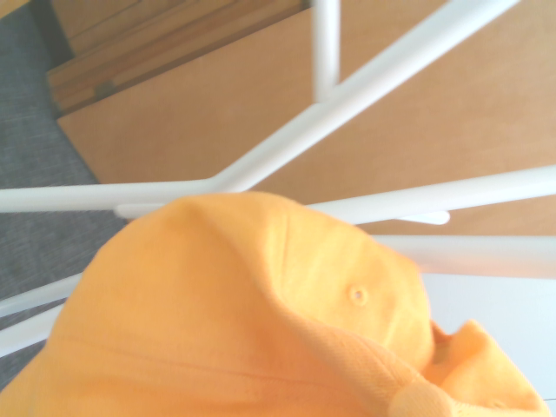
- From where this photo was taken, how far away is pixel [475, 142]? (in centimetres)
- 146.9 cm
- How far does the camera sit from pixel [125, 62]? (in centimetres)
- 162.8 cm
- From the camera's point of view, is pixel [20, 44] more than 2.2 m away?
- no
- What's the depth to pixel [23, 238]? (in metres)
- 1.614 m
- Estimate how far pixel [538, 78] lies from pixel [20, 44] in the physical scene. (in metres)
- 1.554 m
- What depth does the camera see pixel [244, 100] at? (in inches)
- 61.0 in
